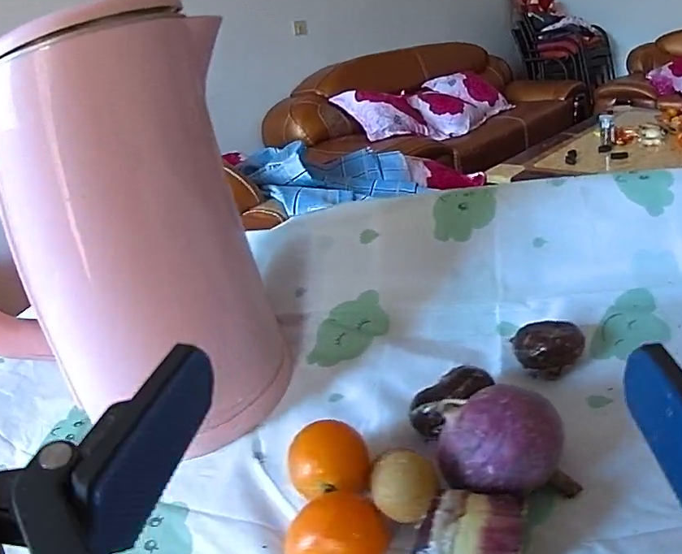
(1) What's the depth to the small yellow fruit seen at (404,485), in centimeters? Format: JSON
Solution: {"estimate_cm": 17.0}
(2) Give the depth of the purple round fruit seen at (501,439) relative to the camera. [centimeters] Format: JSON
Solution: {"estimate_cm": 16.8}
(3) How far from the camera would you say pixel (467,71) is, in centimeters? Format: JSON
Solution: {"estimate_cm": 313.3}
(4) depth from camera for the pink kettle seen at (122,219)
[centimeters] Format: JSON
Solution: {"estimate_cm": 21.3}
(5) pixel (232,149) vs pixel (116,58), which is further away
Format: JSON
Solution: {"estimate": "pixel (232,149)"}
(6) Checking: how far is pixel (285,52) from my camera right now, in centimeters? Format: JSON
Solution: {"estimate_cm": 263.9}
